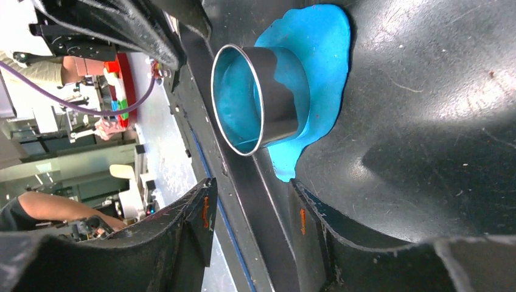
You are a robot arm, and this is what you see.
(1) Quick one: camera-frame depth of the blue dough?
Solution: 15.1 cm
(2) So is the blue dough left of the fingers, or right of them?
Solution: right
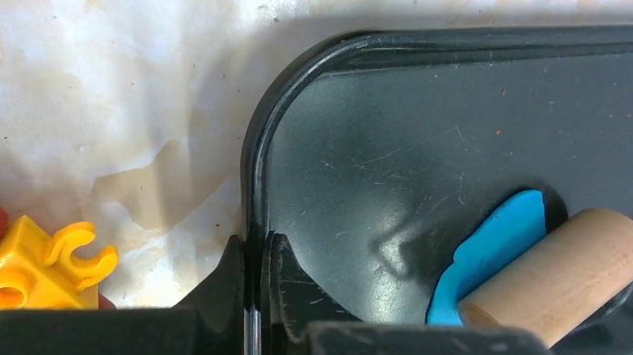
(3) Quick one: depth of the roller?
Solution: 20.1 cm
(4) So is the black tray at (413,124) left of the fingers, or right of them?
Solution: right
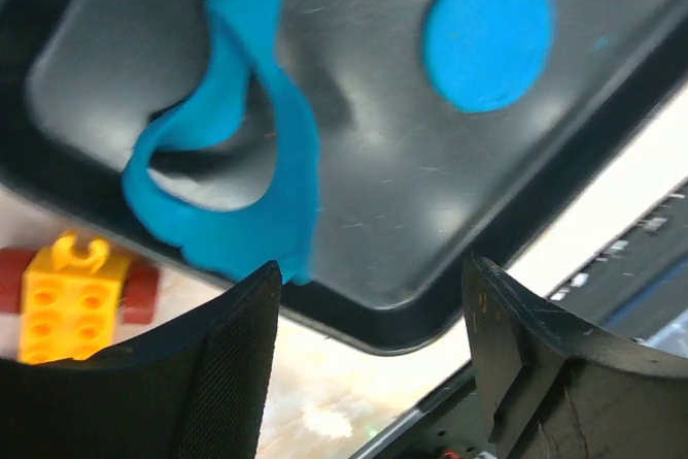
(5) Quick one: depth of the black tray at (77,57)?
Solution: 16.2 cm
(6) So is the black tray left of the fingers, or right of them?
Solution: left
